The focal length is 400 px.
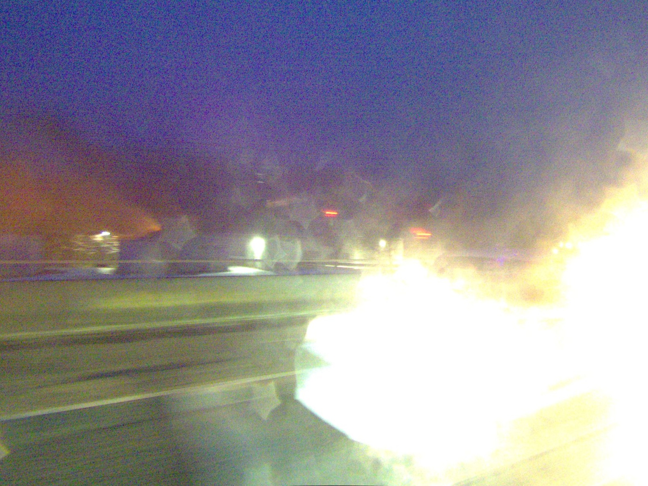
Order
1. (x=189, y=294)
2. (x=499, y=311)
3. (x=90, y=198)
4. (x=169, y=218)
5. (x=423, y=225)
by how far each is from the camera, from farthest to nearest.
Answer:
(x=169, y=218) > (x=90, y=198) > (x=423, y=225) > (x=189, y=294) > (x=499, y=311)

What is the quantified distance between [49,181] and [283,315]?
41292 millimetres

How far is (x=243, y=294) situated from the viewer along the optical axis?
7950mm

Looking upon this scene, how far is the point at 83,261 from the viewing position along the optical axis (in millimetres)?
7189

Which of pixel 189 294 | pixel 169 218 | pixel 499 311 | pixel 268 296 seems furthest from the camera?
pixel 169 218

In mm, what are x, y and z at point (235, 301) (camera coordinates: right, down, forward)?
(-1726, 1099, 7866)

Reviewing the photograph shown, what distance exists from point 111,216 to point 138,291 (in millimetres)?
39737

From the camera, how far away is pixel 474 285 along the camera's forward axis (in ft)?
14.7

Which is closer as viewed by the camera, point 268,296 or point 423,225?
point 268,296

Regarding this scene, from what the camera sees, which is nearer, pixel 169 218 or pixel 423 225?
pixel 423 225

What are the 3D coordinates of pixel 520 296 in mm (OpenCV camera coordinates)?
(1804, 475, 3599)

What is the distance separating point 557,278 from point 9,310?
24.5 feet

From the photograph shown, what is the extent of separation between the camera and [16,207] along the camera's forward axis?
123 feet

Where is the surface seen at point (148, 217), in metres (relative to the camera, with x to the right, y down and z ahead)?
(-19.02, -2.69, 44.14)

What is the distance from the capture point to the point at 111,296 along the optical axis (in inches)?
271

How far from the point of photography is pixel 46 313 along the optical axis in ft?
21.2

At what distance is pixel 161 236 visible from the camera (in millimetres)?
34137

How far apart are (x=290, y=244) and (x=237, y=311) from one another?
31902mm

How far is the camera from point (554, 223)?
2305 inches

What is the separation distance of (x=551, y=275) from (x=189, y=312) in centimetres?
600

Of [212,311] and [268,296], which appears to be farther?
[268,296]

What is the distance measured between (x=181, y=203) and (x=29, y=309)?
3950cm

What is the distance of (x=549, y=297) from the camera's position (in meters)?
3.02
